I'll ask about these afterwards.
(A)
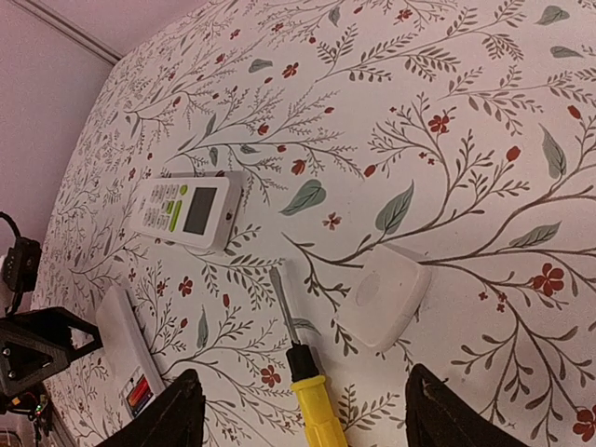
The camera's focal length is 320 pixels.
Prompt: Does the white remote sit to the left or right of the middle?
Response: left

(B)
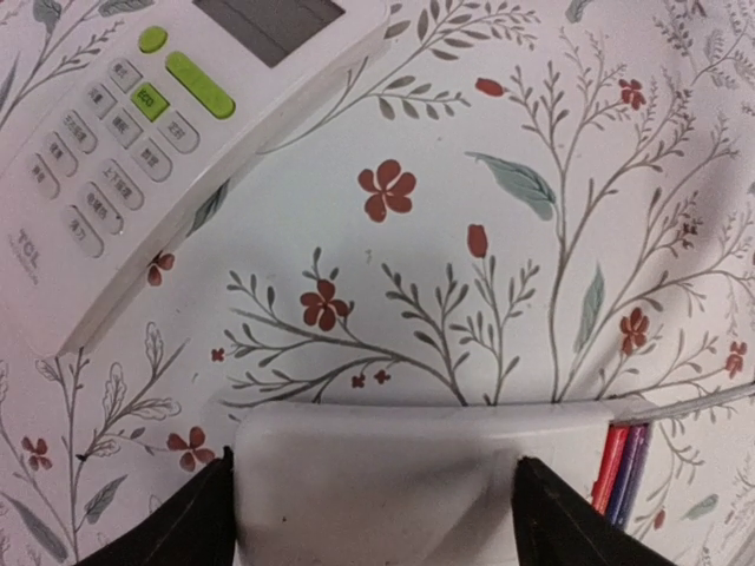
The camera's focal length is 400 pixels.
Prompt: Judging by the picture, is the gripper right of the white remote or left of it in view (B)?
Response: right

